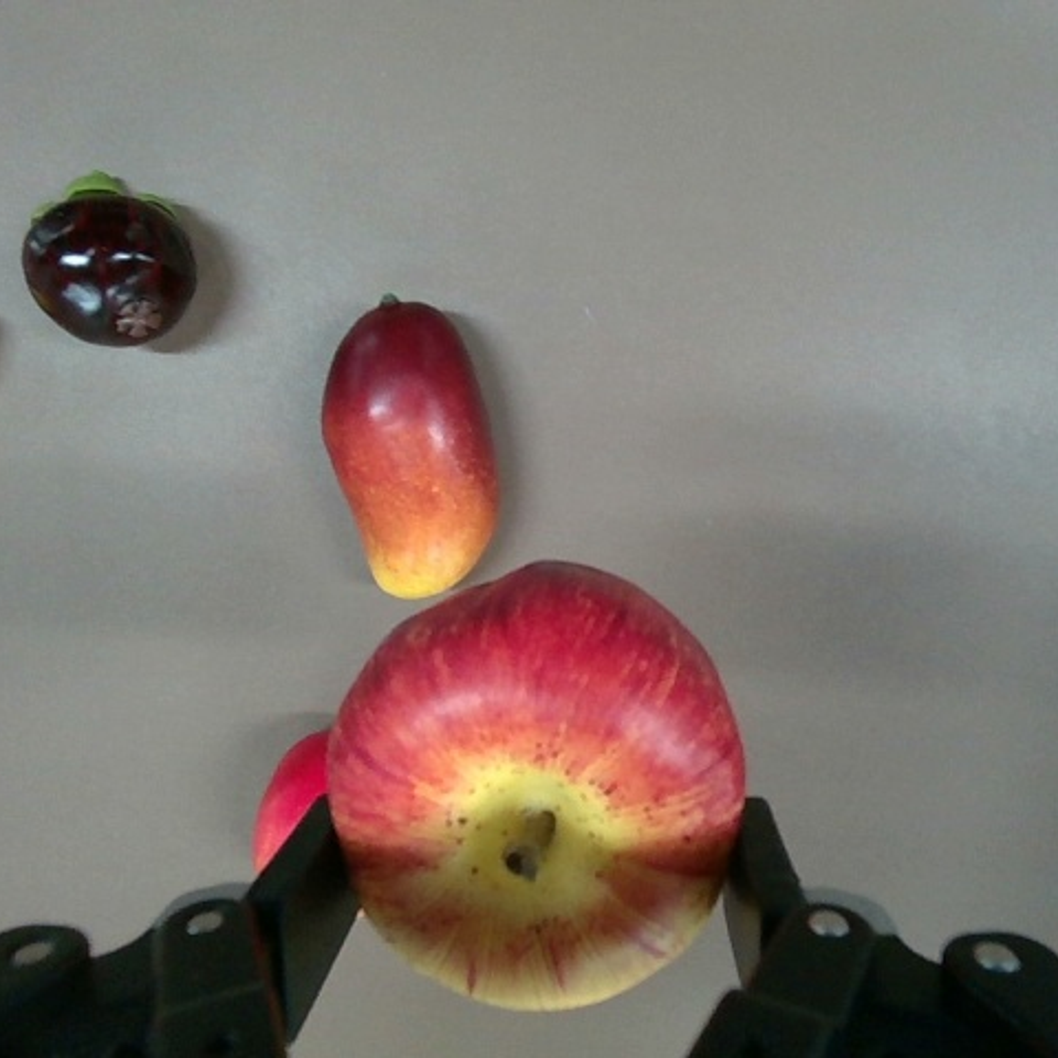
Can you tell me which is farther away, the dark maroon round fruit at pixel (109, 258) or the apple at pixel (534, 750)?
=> dark maroon round fruit
